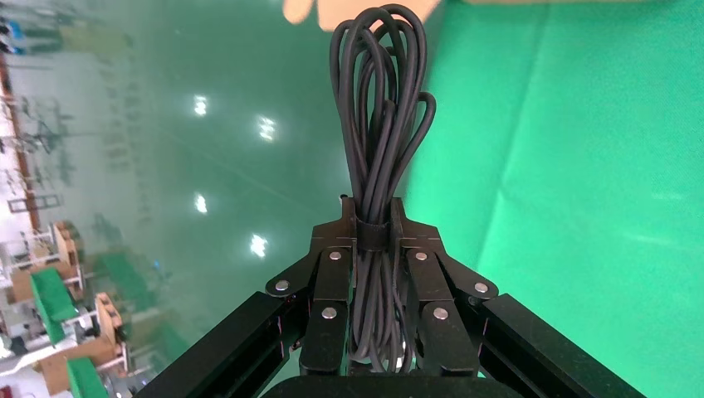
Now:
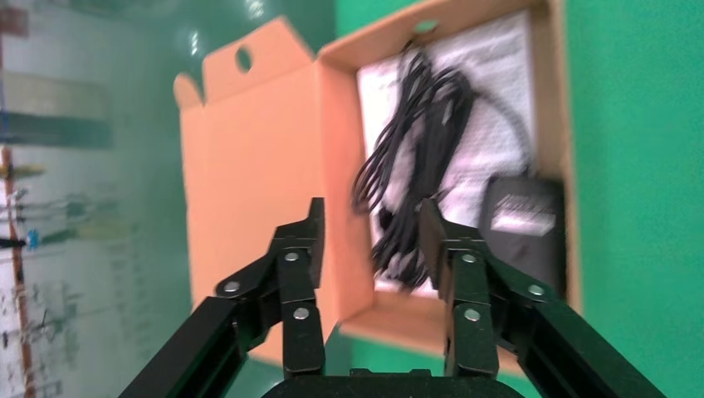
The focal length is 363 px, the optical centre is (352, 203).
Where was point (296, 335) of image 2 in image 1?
on the gripper
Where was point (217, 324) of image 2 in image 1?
on the gripper
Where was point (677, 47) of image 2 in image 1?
out of view
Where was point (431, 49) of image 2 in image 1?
out of view
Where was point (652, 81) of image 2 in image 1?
out of view
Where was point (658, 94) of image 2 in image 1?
out of view
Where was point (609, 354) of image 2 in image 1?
on the gripper
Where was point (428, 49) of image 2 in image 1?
out of view
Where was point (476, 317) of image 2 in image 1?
on the gripper
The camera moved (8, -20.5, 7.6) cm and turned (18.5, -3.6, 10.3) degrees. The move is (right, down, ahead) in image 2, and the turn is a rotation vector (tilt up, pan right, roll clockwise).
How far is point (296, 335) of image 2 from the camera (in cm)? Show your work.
In image 1: it moves with the camera, so can't triangulate
Depth by eye ≈ 8.9 cm
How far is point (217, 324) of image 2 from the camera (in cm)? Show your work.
In image 1: it moves with the camera, so can't triangulate
Depth by eye ≈ 9.2 cm
